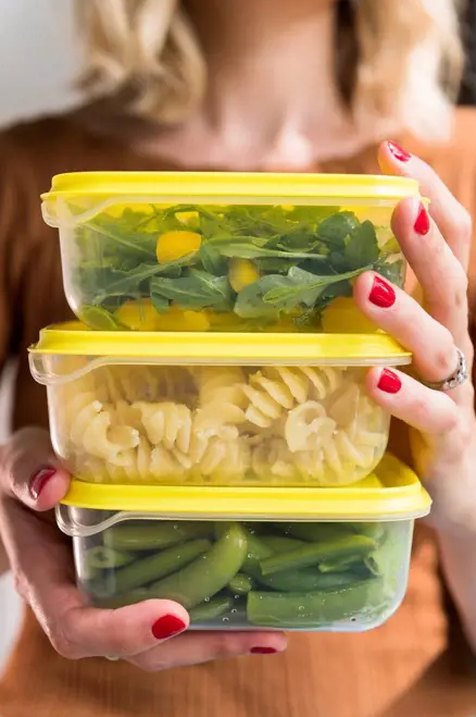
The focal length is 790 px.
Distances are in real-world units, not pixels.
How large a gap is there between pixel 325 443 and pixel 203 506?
0.23ft

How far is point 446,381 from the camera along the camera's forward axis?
0.43 meters

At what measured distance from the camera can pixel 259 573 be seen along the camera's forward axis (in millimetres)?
422

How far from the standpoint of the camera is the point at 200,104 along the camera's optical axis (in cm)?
68

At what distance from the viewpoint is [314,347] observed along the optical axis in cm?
40

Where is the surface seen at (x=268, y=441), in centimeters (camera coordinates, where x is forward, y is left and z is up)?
(40, -2, -4)

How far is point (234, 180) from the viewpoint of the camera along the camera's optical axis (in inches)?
15.3

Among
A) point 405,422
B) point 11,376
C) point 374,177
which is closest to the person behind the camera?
point 374,177

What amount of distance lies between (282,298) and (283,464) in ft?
0.28

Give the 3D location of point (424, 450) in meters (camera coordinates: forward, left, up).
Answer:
(0.47, -0.11, -0.05)

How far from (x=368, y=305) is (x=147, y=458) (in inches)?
5.4

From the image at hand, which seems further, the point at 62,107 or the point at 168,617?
the point at 62,107

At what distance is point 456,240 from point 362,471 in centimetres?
15

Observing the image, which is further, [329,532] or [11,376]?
[11,376]

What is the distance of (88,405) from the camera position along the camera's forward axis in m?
0.41

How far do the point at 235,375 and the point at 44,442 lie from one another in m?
0.18

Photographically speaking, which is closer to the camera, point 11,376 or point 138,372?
point 138,372

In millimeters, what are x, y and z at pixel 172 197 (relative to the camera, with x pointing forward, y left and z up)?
(390, 32, 79)

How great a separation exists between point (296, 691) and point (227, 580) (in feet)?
0.69

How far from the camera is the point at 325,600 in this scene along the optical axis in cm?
43

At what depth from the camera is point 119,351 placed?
15.8 inches

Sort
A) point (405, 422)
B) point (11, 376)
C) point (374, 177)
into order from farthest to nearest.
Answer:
point (11, 376)
point (405, 422)
point (374, 177)

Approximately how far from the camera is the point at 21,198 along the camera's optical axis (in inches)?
25.4
